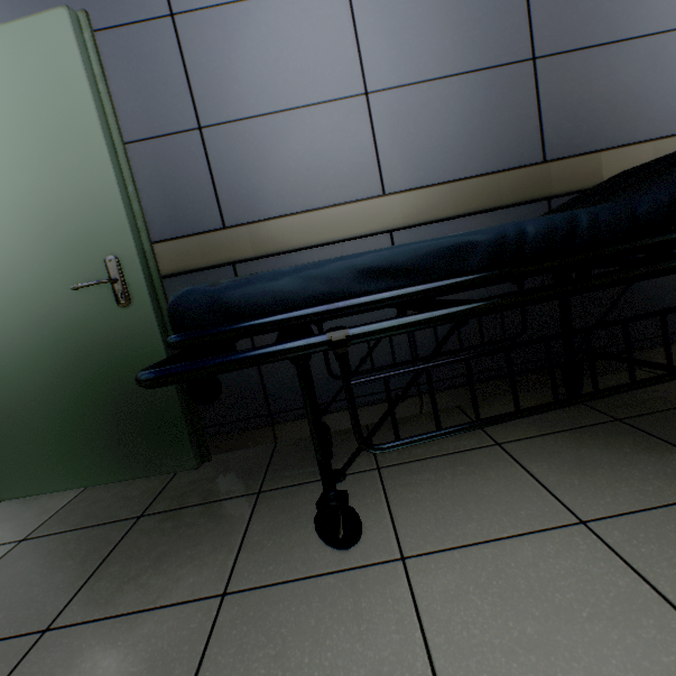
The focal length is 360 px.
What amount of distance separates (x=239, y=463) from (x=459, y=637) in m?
1.28

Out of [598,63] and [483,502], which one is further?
[598,63]

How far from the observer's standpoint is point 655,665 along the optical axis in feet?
2.02

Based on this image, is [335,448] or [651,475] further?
[335,448]

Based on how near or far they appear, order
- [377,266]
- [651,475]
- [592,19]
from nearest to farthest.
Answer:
[377,266]
[651,475]
[592,19]

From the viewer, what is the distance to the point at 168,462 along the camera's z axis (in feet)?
5.71

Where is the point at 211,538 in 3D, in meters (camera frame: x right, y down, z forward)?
(-0.44, 0.69, 1.23)

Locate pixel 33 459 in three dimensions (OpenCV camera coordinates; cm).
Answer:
(-152, 61, 179)

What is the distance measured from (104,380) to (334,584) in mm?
1407

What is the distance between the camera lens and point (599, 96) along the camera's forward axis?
69.5 inches

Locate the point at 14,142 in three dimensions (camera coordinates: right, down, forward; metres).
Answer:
(-1.38, -0.83, 1.55)

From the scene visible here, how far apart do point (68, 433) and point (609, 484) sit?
225 cm

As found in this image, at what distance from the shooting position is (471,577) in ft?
2.84

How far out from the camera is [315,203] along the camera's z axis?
5.92 feet

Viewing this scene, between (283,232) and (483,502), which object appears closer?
(483,502)

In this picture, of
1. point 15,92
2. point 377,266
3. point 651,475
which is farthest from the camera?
point 15,92

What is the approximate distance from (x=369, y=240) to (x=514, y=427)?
3.66 feet

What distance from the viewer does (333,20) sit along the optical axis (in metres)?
1.70

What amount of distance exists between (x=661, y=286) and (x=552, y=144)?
96 cm

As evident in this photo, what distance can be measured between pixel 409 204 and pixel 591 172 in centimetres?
90

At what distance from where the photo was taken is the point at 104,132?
1.53 meters

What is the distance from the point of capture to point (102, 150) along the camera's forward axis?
1.54m

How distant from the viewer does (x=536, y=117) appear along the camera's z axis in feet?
5.81
